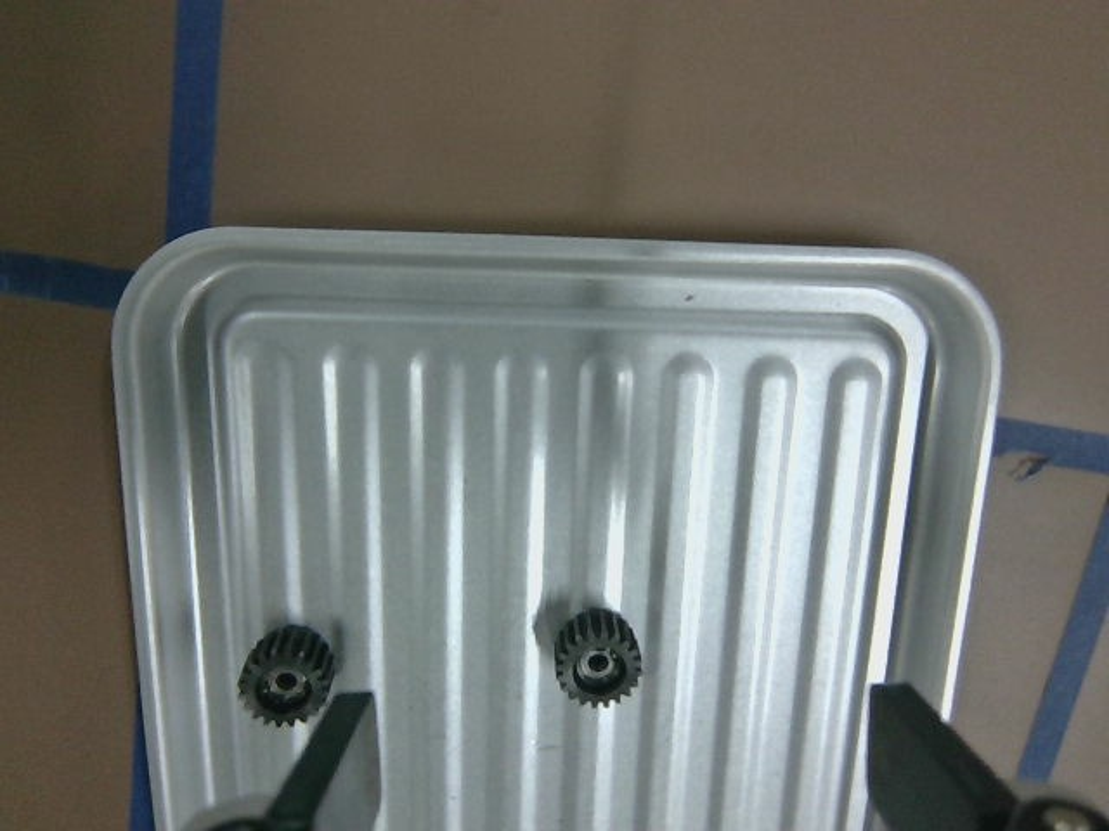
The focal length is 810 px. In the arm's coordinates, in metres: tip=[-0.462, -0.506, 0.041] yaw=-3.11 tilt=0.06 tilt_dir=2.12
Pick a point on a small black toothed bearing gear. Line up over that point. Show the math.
Small black toothed bearing gear: pixel (598, 662)
Spot straight below the gripper: (603, 631)
Error right in the image ≈ -0.001 m
Error up in the image ≈ -0.010 m
Image right, in the arm's axes = (cos(yaw), sin(yaw)) = (cos(-3.11), sin(-3.11)) = (-1.000, -0.032)
Image up, in the arm's axes = (-sin(yaw), cos(yaw)) = (0.032, -1.000)
Move = error right · image right + error up · image up = -0.001 · (-1.000, -0.032) + (-0.010) · (0.032, -1.000) = (0.001, 0.010) m
New position = tip + move = (-0.462, -0.506) + (0.001, 0.010) = (-0.461, -0.496) m
Distance to move = √(0.001² + 0.010²) = 0.010 m
Already lined up (within 0.02 m)? 0.010 < 0.02, so yes
